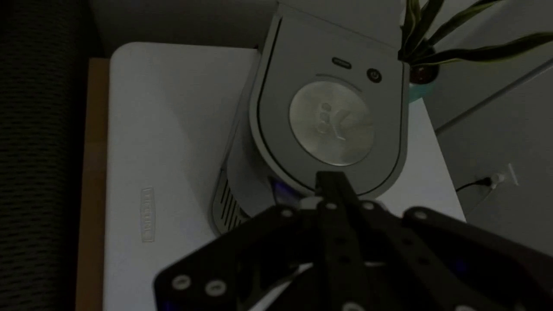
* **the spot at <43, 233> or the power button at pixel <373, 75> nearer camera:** power button at pixel <373, 75>
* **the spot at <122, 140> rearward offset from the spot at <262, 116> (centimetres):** 27.0
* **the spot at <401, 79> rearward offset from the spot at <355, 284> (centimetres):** 16.5
